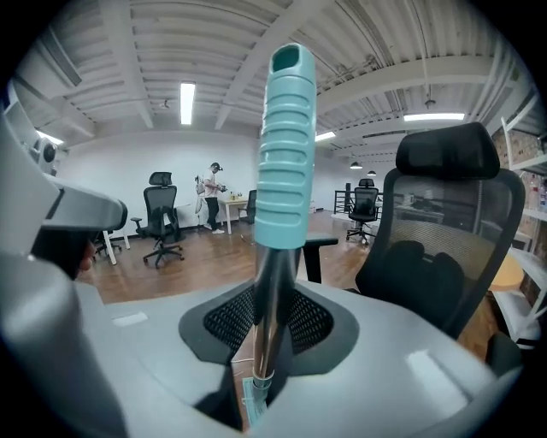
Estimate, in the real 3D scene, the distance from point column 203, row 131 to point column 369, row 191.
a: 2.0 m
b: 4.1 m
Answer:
b
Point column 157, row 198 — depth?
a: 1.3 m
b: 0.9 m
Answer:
a
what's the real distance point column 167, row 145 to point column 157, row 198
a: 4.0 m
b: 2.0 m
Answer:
b
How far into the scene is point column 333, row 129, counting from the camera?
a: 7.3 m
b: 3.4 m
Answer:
b
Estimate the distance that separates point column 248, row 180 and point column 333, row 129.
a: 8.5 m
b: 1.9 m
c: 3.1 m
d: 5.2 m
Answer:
c
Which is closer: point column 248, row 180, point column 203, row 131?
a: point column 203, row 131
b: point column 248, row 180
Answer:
a
